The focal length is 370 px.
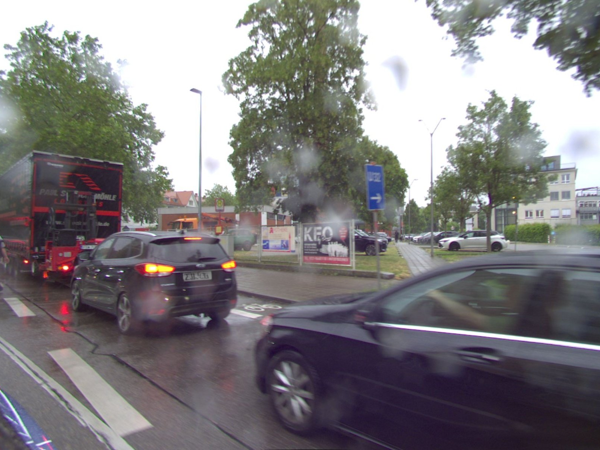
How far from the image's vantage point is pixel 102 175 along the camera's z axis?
12.9m

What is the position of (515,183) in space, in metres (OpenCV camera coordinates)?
(12.00, -2.23, 20.55)

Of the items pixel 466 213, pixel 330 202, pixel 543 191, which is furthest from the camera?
pixel 466 213

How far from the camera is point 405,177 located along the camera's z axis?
38.4m

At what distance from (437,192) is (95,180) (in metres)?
17.8

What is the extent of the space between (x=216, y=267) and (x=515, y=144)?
749 inches

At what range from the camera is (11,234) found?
11.2 metres

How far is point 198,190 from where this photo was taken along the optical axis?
62.8 ft

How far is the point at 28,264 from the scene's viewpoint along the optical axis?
11.5 m

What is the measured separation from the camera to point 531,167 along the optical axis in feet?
62.7

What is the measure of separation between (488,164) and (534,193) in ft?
12.6

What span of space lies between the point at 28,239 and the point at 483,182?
777 inches

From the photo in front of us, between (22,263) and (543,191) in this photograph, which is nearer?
(22,263)

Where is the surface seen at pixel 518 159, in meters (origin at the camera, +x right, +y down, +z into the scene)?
(11.49, -3.35, 19.35)

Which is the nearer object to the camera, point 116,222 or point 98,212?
point 98,212

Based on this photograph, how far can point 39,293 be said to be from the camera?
1113 centimetres

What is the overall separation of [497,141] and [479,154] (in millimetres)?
1162

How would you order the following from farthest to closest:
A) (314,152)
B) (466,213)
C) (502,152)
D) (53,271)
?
(466,213), (502,152), (314,152), (53,271)

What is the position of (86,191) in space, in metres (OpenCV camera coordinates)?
(-7.00, -1.06, 12.47)

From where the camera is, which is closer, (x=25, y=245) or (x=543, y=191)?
(x=25, y=245)

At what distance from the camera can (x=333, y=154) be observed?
15.4m

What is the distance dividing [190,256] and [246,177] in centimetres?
1049

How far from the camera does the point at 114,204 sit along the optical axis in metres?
13.1
